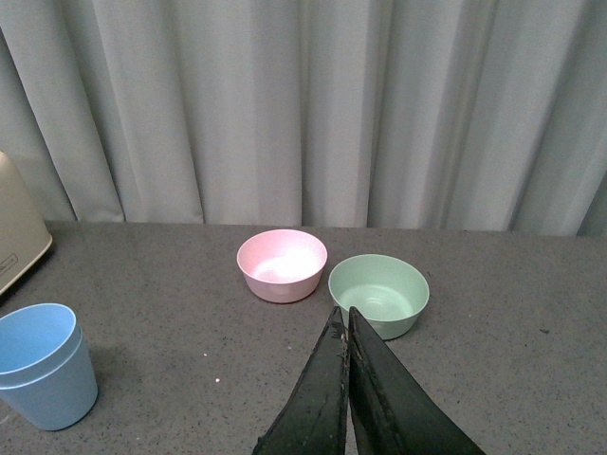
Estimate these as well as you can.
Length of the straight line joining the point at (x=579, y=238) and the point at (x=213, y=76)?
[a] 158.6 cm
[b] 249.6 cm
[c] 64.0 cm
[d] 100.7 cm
c

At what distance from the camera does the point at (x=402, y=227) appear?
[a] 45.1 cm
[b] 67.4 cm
b

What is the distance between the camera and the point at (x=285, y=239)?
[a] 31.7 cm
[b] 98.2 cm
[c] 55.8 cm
c

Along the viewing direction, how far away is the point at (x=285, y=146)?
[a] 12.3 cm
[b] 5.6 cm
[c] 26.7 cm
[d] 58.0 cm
d

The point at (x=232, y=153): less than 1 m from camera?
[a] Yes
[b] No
a

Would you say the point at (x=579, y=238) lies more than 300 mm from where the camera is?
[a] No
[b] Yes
b

